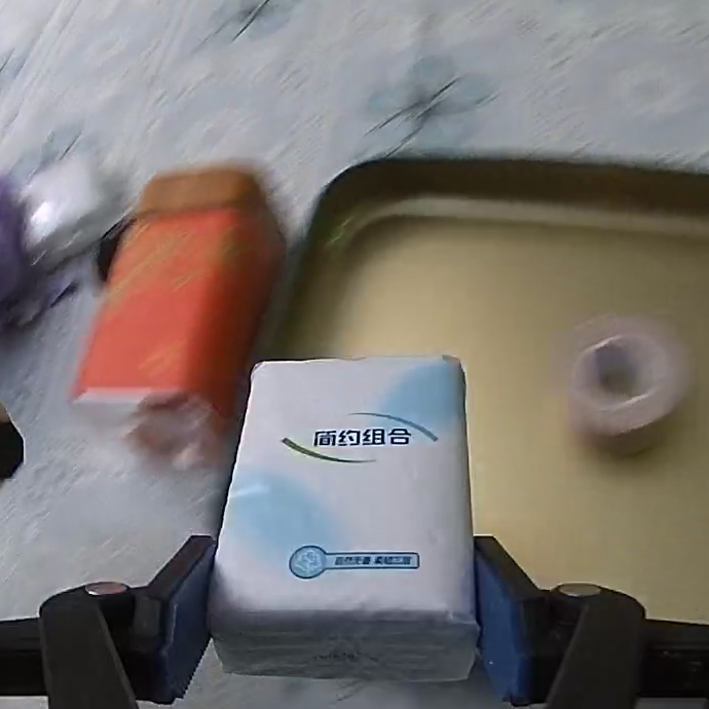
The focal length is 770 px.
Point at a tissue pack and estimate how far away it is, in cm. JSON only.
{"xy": [352, 497], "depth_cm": 13.3}
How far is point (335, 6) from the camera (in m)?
0.49
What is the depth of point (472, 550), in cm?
12.6
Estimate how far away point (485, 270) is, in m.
0.34
